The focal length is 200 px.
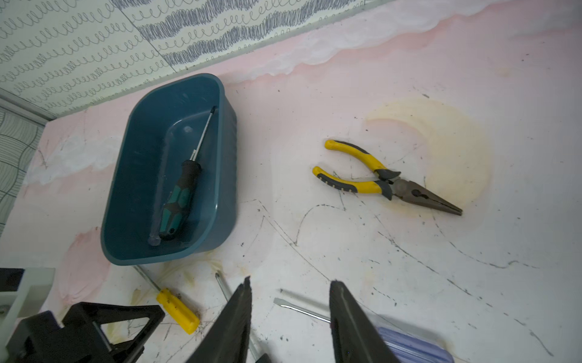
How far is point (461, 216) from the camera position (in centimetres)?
21.5

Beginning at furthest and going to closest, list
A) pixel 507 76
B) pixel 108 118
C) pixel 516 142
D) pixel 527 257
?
pixel 108 118 → pixel 507 76 → pixel 516 142 → pixel 527 257

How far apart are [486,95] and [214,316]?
0.419 meters

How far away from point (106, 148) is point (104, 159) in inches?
0.97

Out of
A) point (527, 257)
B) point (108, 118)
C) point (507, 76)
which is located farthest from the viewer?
point (108, 118)

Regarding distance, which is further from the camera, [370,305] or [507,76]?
[507,76]

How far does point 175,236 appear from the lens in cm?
28.4

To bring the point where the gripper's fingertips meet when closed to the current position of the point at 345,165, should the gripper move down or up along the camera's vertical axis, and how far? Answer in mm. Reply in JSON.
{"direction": "up", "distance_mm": 66}

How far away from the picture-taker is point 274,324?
22.7cm

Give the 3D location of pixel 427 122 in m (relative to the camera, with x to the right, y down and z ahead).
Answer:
(0.177, -0.066, 0.259)

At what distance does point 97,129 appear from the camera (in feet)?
1.446

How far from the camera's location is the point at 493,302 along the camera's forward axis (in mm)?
186

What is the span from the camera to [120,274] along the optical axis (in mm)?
303

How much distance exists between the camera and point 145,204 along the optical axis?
30.7 cm

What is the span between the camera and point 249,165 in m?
0.307

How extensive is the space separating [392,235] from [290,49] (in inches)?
13.00

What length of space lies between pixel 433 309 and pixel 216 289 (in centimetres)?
23.9

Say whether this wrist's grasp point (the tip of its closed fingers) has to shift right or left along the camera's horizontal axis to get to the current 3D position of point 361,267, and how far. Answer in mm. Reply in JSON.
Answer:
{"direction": "right", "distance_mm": 80}

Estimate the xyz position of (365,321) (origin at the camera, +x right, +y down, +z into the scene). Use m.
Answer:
(0.026, 0.046, 0.069)

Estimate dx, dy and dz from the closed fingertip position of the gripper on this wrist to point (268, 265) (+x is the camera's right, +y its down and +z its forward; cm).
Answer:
(-2.4, 5.0, 15.5)

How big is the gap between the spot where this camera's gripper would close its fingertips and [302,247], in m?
0.156

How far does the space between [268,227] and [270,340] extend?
0.115m

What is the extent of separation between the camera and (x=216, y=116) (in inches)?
13.88

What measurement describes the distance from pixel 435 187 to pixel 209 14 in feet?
1.450

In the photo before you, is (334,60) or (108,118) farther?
(108,118)

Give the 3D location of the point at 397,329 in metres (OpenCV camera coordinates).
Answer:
(0.106, 0.138, 0.198)
